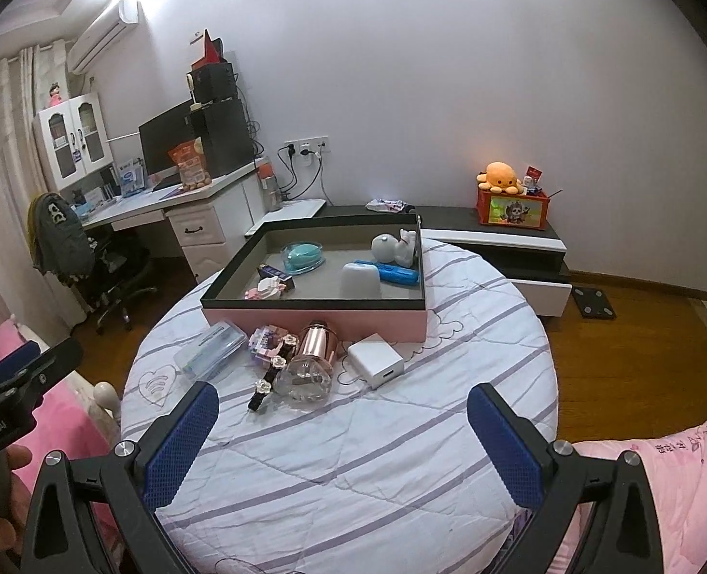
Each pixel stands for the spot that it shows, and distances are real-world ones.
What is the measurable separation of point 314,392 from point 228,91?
1503 millimetres

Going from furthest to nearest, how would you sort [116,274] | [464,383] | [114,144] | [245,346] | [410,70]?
[114,144] → [116,274] → [410,70] → [245,346] → [464,383]

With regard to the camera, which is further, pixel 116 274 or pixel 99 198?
pixel 99 198

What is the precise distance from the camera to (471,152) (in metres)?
1.254

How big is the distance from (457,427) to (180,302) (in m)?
0.458

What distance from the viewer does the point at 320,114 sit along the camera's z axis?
130.3 centimetres

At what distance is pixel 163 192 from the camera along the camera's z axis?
4.352ft

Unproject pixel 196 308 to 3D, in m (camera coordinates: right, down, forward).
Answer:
(-0.251, 0.033, 0.429)

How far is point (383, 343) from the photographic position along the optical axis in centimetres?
31.0

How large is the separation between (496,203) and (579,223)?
24.56 inches

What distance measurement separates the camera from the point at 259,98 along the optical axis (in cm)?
129.2

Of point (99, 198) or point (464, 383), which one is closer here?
point (464, 383)

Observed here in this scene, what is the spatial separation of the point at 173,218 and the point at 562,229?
199.0 centimetres

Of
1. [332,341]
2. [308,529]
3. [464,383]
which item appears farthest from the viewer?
[332,341]

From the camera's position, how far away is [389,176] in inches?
56.33

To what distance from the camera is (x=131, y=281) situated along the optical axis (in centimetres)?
165.0

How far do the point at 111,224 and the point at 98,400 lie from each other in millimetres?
1486

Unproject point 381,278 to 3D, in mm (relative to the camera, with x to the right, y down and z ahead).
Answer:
(41, -12, 428)

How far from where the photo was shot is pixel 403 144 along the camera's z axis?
1.313m

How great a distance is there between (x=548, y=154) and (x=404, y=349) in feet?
4.669

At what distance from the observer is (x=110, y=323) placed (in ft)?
5.314

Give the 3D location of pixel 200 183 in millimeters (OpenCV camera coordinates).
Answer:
(-668, -468, 1136)
